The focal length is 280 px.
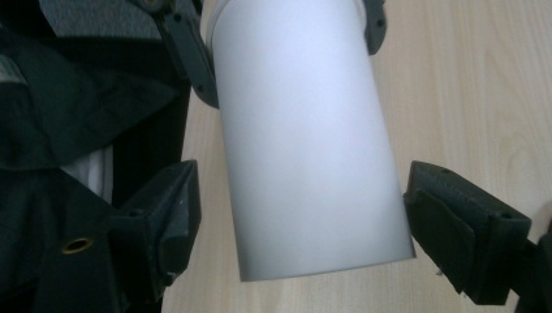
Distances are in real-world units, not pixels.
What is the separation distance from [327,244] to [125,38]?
1.389 feet

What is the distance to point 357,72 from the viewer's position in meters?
0.098

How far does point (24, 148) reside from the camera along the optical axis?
239 millimetres

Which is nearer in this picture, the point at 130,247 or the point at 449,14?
the point at 130,247

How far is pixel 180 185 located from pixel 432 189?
0.241 ft

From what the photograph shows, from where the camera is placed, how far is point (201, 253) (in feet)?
0.566

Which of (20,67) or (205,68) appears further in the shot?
(20,67)

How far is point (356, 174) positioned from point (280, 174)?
2.4 cm

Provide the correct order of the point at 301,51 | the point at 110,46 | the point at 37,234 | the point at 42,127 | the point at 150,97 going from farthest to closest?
the point at 110,46 → the point at 150,97 → the point at 42,127 → the point at 37,234 → the point at 301,51

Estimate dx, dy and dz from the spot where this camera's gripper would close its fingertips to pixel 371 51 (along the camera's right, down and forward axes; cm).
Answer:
(3.2, -5.3, 0.6)

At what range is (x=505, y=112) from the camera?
22.9 cm

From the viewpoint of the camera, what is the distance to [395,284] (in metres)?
0.184

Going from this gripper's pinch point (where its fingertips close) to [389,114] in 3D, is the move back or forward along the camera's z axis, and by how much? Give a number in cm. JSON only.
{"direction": "forward", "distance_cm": 10.2}

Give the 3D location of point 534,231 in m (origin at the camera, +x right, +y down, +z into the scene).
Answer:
(0.190, 0.054, 0.206)

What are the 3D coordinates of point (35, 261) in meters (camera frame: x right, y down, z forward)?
(-0.195, 0.085, 0.229)

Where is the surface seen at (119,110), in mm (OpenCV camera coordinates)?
(-161, -49, 291)

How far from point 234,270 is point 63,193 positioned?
7.38 inches

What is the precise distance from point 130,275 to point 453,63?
0.886 feet

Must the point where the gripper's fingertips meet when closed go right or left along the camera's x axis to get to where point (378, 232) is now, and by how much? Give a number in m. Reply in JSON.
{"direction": "right", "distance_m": 0.023}

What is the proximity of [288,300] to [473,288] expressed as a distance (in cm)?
12.5

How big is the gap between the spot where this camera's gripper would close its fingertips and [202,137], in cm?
9.9

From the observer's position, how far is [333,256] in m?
0.083

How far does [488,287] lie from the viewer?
2.63 inches

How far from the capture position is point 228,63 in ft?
0.340

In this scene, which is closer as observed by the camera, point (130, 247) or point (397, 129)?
point (130, 247)

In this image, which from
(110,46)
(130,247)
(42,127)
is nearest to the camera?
(130,247)

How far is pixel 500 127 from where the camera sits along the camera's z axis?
224 mm
